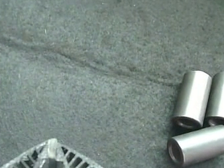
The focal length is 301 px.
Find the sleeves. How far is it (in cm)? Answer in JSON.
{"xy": [203, 145], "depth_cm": 17.1}
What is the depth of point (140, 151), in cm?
18.3
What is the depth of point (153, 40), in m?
0.217
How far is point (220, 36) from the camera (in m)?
0.226
